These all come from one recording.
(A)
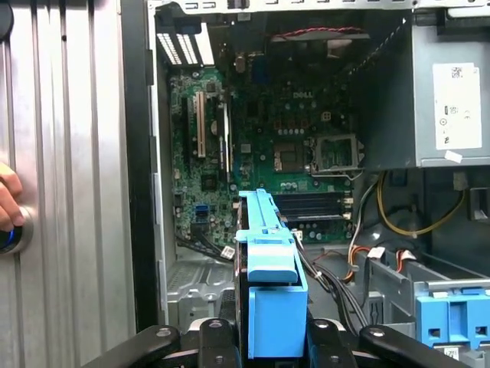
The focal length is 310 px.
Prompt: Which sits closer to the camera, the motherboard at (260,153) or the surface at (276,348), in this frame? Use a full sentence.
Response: In the comparison between the motherboard at (260,153) and the surface at (276,348), the closer to the camera is the surface at (276,348).

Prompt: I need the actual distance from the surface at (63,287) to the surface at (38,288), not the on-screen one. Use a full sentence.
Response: The segment joining the surface at (63,287) and the surface at (38,288) has a length of 3.5 centimeters.

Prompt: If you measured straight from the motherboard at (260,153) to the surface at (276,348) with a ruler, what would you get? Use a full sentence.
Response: Going straight from the motherboard at (260,153) to the surface at (276,348) covers 32.5 centimeters.

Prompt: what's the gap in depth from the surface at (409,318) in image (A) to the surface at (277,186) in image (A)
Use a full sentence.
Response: Relative to the camera, the surface at (277,186) in image (A) is deeper than the surface at (409,318) in image (A) by 13.5 centimeters.

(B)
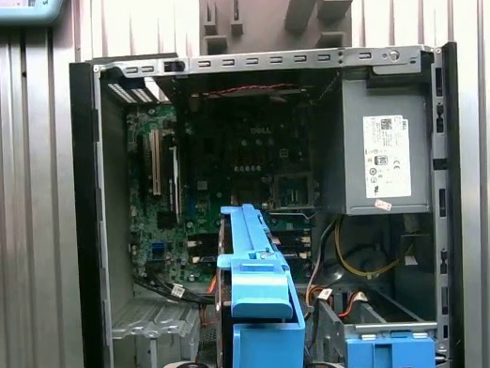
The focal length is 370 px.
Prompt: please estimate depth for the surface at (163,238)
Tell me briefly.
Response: The surface at (163,238) is at a depth of 49.8 centimeters.

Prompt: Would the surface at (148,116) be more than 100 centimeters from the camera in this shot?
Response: No

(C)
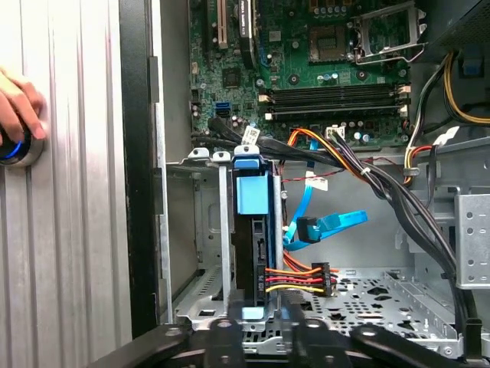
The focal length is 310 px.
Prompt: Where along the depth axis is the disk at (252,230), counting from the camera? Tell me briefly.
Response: The disk at (252,230) sits 21.6 centimeters from the camera.

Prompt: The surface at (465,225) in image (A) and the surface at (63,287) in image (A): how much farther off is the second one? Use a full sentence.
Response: Taking the surface at (465,225) in image (A) as the reference, the surface at (63,287) in image (A) is farther away by 9.7 centimeters.

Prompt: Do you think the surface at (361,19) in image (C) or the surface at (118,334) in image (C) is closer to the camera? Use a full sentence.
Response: Comparing how far the surface at (361,19) in image (C) and the surface at (118,334) in image (C) are from the camera, the nearer is the surface at (361,19) in image (C).

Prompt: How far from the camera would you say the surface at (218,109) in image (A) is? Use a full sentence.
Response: In camera coordinates, the surface at (218,109) in image (A) has a depth of 34.8 centimeters.

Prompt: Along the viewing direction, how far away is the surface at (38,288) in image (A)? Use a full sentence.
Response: The distance between the camera and the surface at (38,288) in image (A) comes out to 43.3 centimeters.

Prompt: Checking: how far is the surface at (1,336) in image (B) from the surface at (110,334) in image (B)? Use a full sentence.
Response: The vector from the surface at (1,336) in image (B) to the surface at (110,334) in image (B) has a length of 29.0 centimeters.

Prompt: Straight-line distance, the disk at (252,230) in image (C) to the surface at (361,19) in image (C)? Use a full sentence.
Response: A string stretched from the disk at (252,230) in image (C) to the surface at (361,19) in image (C) would measure 27.2 centimeters.

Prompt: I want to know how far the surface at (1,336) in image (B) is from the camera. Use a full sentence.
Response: The surface at (1,336) in image (B) has a depth from the camera of 51.0 centimeters.

